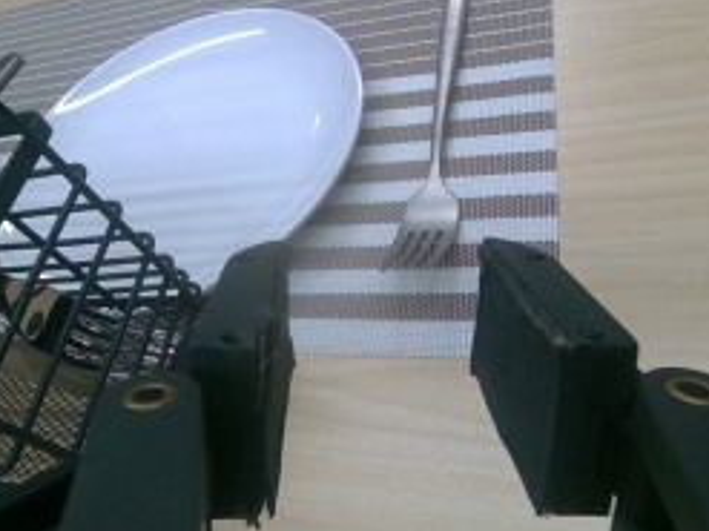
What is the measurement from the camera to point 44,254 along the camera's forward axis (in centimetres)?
16.5

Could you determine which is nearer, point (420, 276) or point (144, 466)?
point (144, 466)

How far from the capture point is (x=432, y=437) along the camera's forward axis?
210mm

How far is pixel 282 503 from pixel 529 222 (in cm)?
13.8

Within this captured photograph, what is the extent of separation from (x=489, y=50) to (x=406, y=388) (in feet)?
0.579

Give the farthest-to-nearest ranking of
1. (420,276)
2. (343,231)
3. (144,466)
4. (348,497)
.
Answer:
1. (343,231)
2. (420,276)
3. (348,497)
4. (144,466)

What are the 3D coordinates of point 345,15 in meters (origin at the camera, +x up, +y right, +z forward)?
(0.144, -0.005, 0.355)

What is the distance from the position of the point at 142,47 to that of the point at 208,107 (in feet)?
0.237

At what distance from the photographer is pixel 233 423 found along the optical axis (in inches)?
3.02

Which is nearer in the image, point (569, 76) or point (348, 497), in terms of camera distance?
point (348, 497)

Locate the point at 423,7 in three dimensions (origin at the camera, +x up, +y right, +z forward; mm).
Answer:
(142, 38, 339)

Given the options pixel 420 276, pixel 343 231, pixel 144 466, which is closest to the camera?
pixel 144 466

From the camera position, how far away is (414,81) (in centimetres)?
30.7

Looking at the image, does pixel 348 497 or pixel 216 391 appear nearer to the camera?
pixel 216 391

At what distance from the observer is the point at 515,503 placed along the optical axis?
0.632 ft

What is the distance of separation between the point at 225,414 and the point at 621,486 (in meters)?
0.047

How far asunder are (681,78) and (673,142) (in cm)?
3.6

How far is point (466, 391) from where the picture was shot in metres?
0.216

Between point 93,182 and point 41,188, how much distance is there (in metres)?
0.040

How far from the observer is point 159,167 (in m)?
0.320

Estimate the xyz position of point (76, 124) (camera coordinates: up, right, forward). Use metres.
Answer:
(0.082, -0.163, 0.355)

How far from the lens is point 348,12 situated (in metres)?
0.356

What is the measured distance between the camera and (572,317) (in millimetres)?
77
